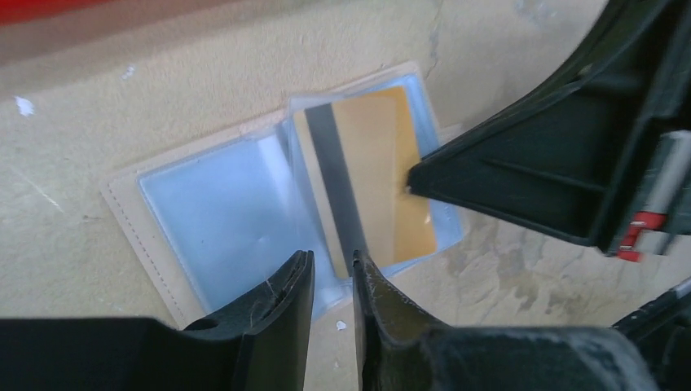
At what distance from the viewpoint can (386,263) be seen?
0.18 metres

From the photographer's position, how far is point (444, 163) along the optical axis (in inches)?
6.28

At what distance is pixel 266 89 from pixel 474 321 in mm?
184

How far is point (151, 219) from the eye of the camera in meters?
0.15

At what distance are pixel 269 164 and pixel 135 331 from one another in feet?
0.44

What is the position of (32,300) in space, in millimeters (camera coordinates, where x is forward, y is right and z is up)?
(134, -123, -39)

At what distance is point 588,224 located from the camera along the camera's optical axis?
0.14m

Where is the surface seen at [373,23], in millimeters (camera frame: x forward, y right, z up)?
(180, 12, 91)

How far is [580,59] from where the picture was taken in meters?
0.14

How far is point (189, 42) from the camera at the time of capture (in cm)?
14.8

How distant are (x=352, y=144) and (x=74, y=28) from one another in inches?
4.69

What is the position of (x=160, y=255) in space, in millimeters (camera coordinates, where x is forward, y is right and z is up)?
(150, -82, -24)

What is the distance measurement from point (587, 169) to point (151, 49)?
0.18m

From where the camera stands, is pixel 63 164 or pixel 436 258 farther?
pixel 436 258

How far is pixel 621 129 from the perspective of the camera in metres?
0.13

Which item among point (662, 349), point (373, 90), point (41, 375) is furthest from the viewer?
point (662, 349)

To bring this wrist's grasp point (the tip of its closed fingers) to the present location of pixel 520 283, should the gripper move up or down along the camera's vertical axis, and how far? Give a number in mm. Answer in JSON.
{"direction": "down", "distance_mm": 32}

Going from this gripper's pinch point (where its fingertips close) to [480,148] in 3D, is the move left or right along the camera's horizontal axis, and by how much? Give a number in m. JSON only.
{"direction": "right", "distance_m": 0.064}

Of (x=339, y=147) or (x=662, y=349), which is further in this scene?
(x=662, y=349)

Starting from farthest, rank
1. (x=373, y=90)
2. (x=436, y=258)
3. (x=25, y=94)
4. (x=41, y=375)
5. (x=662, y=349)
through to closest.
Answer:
(x=662, y=349)
(x=436, y=258)
(x=373, y=90)
(x=25, y=94)
(x=41, y=375)

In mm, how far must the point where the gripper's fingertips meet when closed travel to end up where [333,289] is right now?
36

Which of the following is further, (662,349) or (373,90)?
(662,349)

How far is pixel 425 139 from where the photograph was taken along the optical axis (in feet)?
0.64

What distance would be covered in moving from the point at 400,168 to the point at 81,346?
0.15m

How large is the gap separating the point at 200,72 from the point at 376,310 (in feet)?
0.42

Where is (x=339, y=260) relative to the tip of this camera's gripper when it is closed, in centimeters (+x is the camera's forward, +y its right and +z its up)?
(2.6, 0.2, -0.6)

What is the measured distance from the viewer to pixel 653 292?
0.977 feet
